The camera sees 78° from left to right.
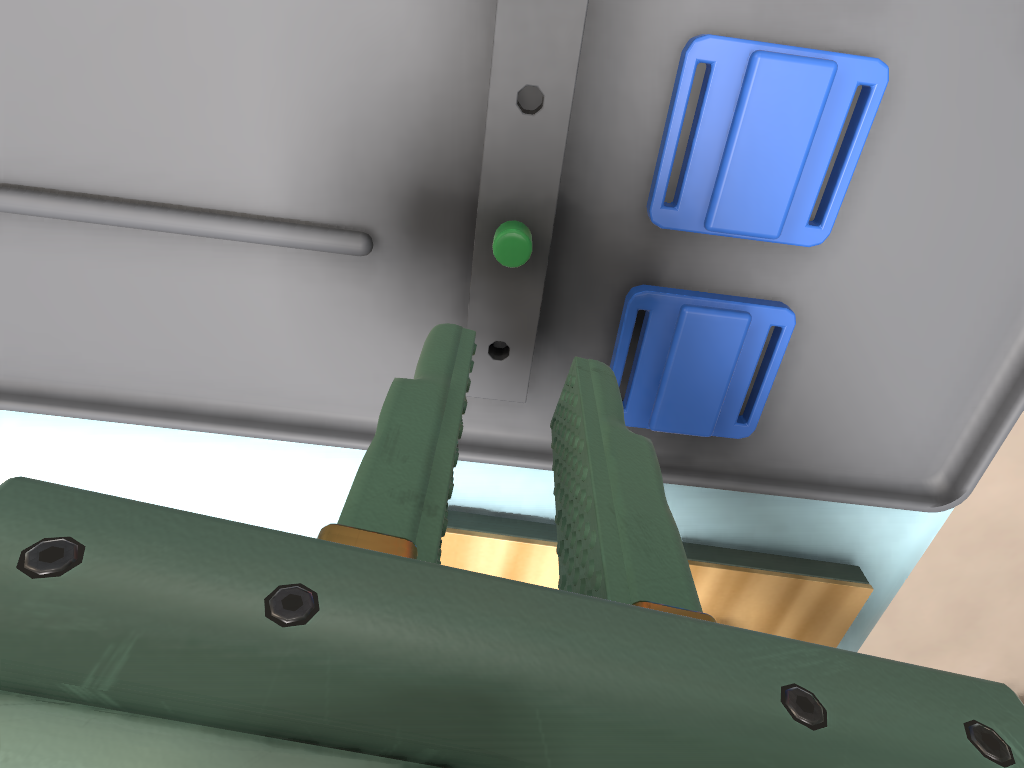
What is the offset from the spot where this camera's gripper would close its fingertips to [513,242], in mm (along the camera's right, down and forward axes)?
(0, -40, 34)

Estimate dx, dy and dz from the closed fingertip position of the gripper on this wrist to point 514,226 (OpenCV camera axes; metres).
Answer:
(0.000, -0.045, 0.035)

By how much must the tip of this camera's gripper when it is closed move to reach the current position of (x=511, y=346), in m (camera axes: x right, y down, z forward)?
(-0.001, -0.011, 0.064)

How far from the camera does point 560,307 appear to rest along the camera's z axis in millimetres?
219

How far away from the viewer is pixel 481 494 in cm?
27.0

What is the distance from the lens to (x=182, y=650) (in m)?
0.051

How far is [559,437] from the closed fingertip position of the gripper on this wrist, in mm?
20

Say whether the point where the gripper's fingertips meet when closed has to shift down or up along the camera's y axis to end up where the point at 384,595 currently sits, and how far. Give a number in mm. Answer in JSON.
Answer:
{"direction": "down", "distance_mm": 22}

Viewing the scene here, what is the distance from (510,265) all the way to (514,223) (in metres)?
0.013

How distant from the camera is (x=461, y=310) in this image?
0.221m

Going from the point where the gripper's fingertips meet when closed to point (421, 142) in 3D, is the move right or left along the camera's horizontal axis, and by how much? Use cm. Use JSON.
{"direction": "left", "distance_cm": 2.9}

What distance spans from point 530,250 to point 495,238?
1.1 centimetres

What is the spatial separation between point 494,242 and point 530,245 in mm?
11

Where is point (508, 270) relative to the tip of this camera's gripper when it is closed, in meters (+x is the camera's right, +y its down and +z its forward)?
(-0.002, -0.035, 0.050)

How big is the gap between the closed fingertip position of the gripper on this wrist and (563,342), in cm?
7.7

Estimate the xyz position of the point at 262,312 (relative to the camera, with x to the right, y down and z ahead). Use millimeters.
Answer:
(-88, -25, 223)

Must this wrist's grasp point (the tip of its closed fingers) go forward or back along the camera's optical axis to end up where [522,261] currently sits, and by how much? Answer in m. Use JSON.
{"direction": "forward", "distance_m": 0.037}

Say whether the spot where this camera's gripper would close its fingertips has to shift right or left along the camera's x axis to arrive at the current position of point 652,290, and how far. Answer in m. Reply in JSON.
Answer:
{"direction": "right", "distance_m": 0.046}

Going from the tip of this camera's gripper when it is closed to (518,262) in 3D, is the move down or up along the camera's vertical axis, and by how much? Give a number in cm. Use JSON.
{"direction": "up", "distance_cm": 3.5}

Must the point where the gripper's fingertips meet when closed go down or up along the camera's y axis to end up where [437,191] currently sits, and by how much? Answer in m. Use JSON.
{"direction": "up", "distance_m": 0.060}
